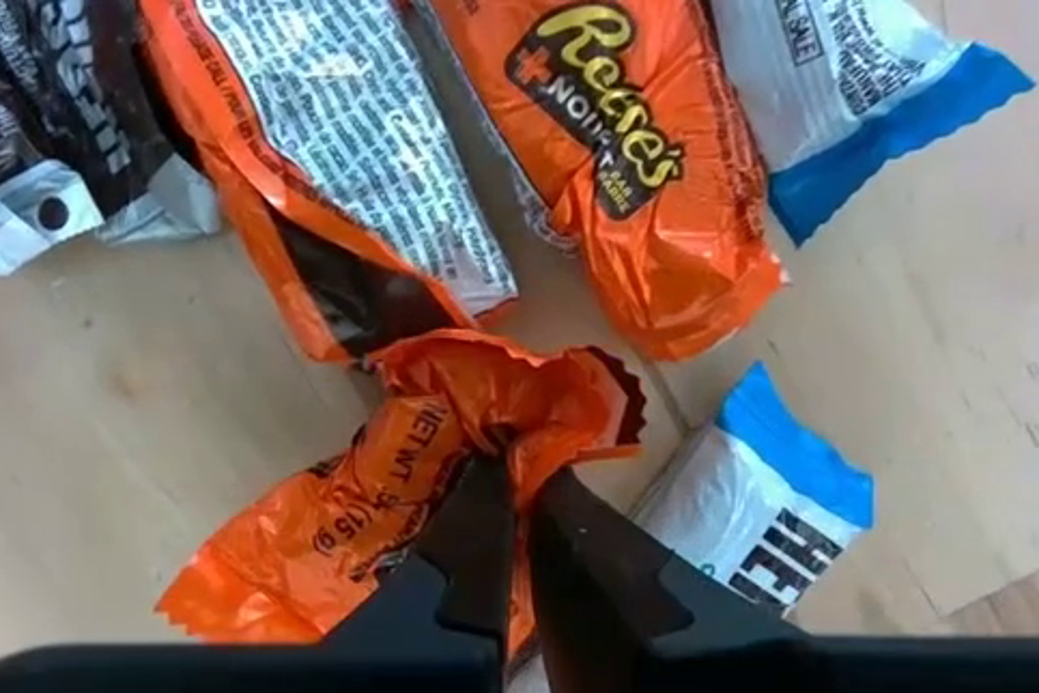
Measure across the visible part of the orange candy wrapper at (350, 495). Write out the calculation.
Real size ≈ 7.4 cm
Edges: (158, 610), (596, 349)
Apparent size = √((596 - 158)² + (610 - 349)²) = 510 px
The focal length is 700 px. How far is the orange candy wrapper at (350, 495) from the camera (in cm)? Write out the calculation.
Distance = focal length · real size / apparent size = 700 · 7.4 / 510 = 10.2 cm
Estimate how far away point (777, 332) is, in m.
0.116
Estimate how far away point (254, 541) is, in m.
0.106
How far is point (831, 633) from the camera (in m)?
0.127
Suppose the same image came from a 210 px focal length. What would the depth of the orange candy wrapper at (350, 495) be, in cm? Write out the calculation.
Distance = focal length · real size / apparent size = 210 · 7.4 / 510 = 3.0 cm
